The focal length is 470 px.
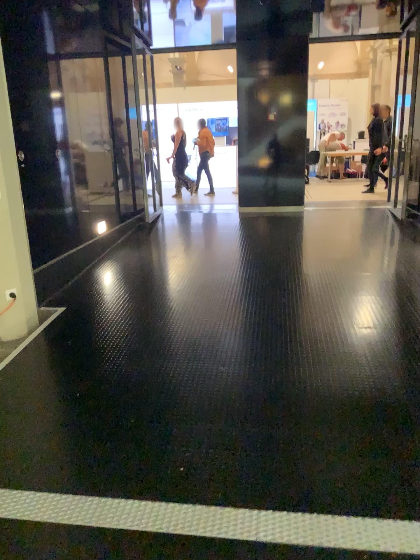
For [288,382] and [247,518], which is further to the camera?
[288,382]

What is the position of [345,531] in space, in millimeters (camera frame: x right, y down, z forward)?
(527, 991, 1822)

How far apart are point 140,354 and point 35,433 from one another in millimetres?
952

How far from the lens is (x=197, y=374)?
299 cm

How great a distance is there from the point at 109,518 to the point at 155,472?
30cm

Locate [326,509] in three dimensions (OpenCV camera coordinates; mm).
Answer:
(480, 966, 1943)

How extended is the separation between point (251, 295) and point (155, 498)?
243 centimetres

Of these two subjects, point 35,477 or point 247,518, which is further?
point 35,477

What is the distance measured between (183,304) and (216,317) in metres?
0.43

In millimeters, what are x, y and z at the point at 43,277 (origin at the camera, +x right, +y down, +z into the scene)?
(-1676, -5, 4668)

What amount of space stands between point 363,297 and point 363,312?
1.12 ft

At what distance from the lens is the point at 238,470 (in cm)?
217

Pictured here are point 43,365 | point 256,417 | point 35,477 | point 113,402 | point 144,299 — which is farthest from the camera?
point 144,299

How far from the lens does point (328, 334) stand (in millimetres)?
3439

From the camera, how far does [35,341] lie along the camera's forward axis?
138 inches

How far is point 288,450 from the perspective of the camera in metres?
2.29

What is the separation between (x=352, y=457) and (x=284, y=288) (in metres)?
2.26

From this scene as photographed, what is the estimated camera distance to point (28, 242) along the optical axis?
4.73 m

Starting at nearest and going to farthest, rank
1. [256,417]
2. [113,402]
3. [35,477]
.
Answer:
1. [35,477]
2. [256,417]
3. [113,402]

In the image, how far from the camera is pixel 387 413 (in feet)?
8.28

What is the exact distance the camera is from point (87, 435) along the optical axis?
245 cm

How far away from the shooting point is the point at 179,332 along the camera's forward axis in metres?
3.58
